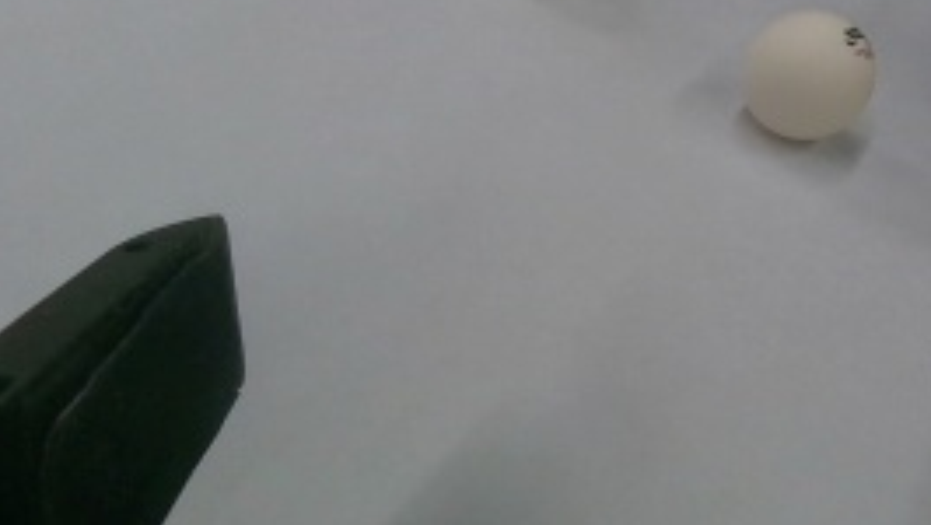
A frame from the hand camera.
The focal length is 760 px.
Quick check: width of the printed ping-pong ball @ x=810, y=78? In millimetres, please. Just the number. 34
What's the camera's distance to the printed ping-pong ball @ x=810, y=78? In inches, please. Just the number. 8.7
